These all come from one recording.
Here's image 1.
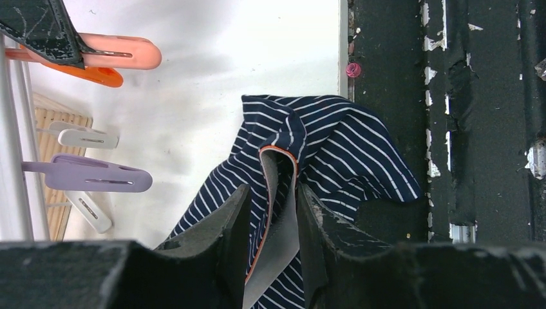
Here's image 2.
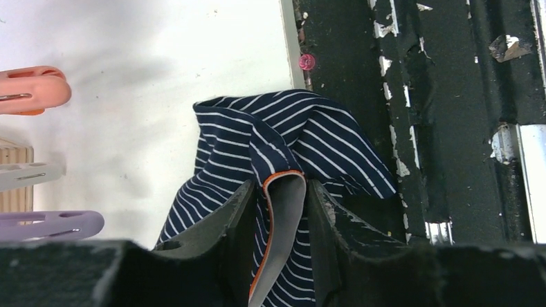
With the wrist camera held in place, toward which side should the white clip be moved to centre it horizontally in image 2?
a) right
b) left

a

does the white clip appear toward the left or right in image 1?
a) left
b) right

a

